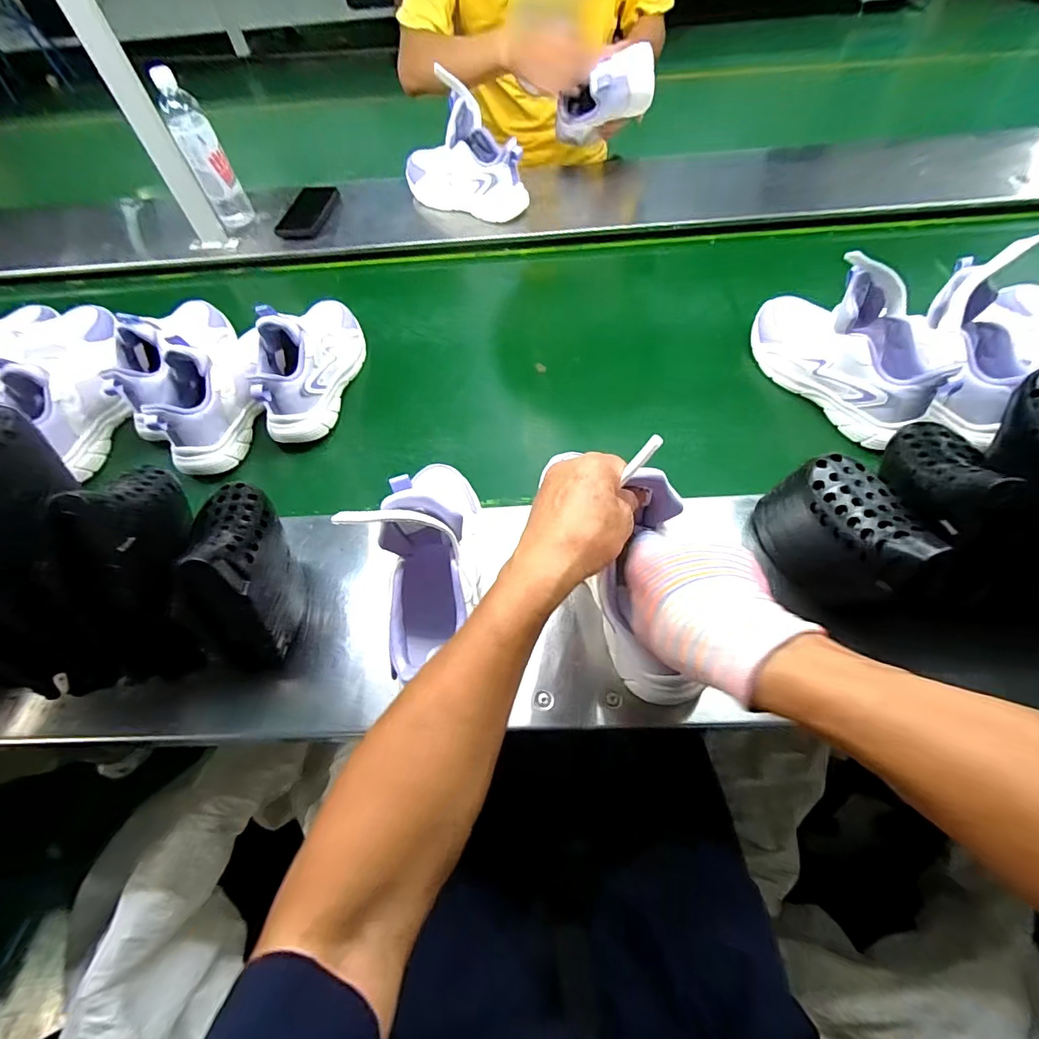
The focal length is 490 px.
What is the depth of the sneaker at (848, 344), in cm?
60.0
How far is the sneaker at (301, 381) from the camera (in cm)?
66.8
